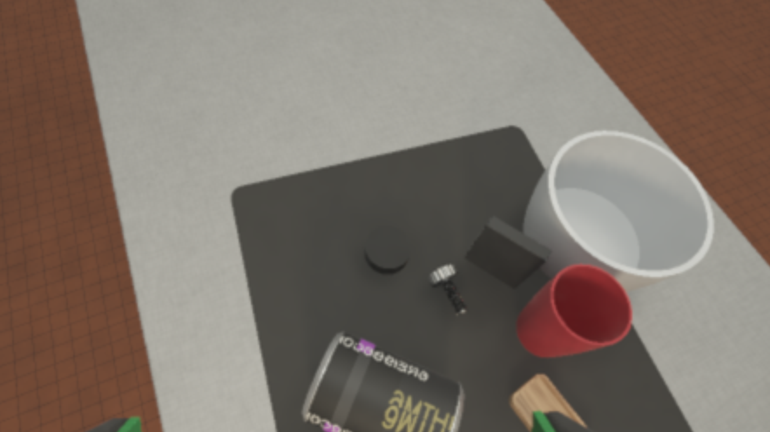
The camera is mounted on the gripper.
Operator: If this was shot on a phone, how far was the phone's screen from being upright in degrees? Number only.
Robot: 63
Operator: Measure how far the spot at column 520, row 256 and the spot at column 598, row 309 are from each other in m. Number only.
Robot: 0.08
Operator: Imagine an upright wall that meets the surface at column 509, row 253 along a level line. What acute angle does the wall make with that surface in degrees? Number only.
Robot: 0
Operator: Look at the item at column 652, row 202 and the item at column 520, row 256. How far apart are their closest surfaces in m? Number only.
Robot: 0.02
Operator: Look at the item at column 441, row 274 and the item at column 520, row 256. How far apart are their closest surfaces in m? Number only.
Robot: 0.02
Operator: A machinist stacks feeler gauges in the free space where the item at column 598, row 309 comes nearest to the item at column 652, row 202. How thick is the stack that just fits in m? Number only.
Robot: 0.01
